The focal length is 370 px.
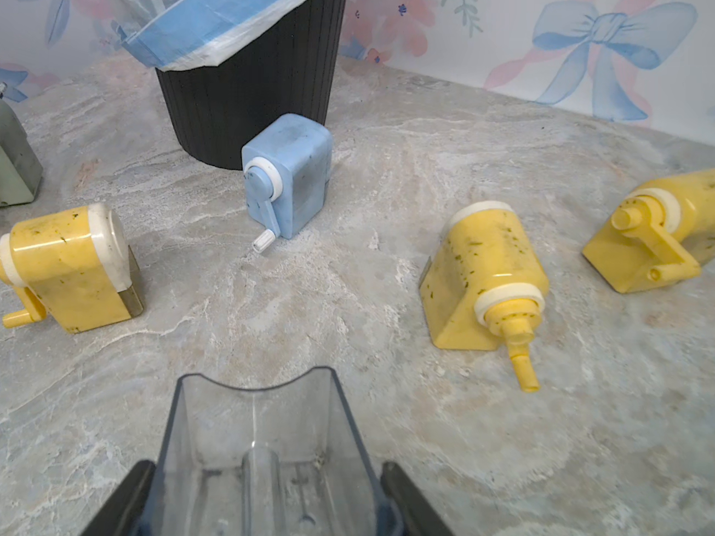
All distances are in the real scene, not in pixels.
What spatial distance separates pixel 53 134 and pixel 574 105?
0.674 metres

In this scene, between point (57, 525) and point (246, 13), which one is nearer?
point (57, 525)

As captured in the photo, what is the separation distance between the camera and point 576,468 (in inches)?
10.20

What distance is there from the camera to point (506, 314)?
23.2 centimetres

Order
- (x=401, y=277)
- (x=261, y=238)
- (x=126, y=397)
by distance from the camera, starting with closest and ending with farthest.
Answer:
(x=126, y=397) → (x=261, y=238) → (x=401, y=277)

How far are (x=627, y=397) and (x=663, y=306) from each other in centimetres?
9.8

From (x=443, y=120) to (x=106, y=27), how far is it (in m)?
0.587

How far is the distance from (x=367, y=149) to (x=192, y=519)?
40.6 cm

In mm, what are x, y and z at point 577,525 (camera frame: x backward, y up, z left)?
(-239, -135, -119)

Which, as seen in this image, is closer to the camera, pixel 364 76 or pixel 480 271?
pixel 480 271

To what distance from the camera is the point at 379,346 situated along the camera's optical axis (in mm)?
286

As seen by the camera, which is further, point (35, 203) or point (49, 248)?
point (35, 203)

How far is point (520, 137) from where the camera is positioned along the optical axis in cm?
49.2

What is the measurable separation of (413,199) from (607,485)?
251 millimetres

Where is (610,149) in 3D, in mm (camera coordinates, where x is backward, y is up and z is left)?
(-495, 125, -277)

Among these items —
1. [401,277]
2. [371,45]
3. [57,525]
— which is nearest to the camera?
[57,525]

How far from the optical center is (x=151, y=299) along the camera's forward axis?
0.274 m

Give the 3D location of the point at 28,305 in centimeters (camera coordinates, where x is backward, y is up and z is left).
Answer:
(-21.7, -2.5, 23.2)

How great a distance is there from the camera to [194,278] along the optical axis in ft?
0.965

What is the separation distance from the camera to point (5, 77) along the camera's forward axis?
1.454ft

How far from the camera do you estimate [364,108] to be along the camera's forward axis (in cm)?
49.7

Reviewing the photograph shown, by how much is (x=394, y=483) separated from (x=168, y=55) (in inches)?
11.85

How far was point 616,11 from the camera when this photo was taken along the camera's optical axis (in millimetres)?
503
